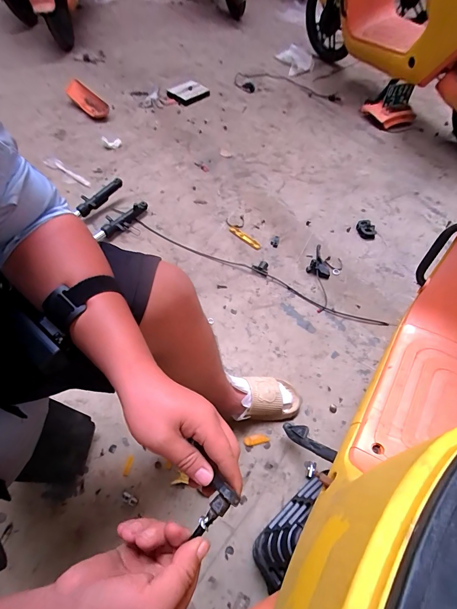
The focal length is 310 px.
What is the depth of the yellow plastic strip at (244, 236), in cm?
119.7
